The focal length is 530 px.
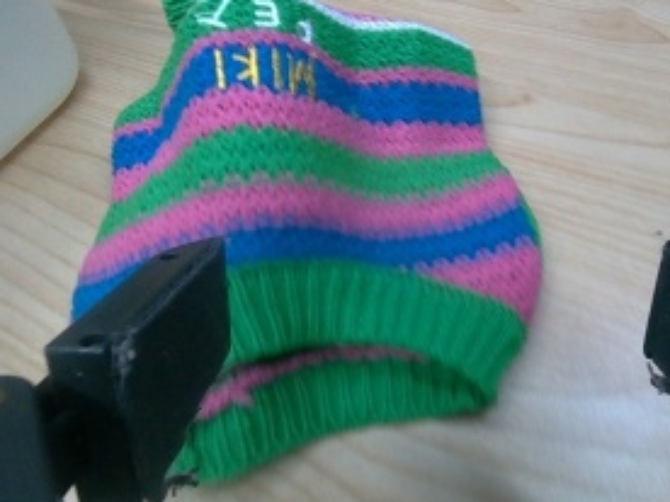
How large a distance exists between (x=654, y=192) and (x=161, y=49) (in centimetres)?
21.7

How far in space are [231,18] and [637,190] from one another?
0.485ft

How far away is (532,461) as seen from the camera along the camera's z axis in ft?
0.449

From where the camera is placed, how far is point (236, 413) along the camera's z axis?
133 millimetres

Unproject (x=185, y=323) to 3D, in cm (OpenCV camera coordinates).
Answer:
(-2.3, 1.1, 8.4)

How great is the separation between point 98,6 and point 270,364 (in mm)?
224

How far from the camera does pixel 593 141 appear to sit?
0.193 m

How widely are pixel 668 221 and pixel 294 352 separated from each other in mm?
134

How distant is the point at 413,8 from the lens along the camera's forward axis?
249 millimetres

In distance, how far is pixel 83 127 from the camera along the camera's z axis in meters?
0.222

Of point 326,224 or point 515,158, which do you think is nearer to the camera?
point 326,224

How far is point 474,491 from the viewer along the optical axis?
0.442ft

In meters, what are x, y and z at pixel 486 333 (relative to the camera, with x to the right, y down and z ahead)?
(0.043, 0.023, 0.146)

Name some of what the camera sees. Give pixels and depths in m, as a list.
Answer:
- striped sock (321,214): 0.149 m

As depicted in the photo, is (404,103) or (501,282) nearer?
(501,282)

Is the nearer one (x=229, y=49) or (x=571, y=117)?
(x=229, y=49)

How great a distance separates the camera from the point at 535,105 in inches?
8.13

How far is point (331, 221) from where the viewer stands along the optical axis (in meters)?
0.151
